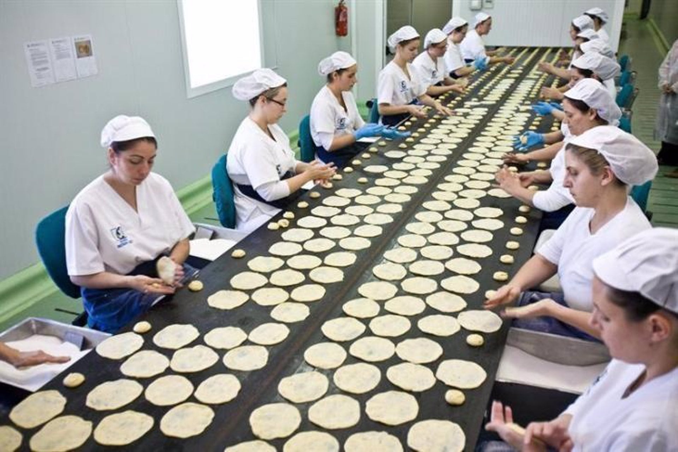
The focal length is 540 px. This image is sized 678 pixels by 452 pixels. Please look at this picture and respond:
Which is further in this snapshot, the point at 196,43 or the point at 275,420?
the point at 196,43

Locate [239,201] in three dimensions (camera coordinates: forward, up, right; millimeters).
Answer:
(2883, 128, -530)

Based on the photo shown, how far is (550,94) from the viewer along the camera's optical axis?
4.59 m

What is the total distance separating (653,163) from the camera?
172cm

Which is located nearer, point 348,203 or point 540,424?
point 540,424

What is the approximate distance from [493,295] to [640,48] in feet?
50.6

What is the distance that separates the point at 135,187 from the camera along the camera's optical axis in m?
2.18

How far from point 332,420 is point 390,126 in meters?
3.25

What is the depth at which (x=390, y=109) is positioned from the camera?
4320 mm

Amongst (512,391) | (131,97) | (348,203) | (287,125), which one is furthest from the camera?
(287,125)

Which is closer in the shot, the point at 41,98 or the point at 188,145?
the point at 41,98

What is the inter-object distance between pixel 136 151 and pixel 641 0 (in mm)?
26801

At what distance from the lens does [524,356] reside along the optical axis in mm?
1740

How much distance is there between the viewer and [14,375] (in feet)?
5.46

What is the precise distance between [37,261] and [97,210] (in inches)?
70.7

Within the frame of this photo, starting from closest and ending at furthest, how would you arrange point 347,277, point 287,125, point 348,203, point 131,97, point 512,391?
point 512,391 → point 347,277 → point 348,203 → point 131,97 → point 287,125

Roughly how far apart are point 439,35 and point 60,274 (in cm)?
416

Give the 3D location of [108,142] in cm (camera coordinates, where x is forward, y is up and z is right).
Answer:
(201, 31, -85)

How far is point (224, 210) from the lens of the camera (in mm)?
2832

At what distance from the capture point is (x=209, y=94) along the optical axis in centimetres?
501

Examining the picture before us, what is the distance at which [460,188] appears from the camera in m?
2.83

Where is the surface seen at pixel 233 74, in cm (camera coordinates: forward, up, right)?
(541, 152, -106)

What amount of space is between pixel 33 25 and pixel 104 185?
1.77m
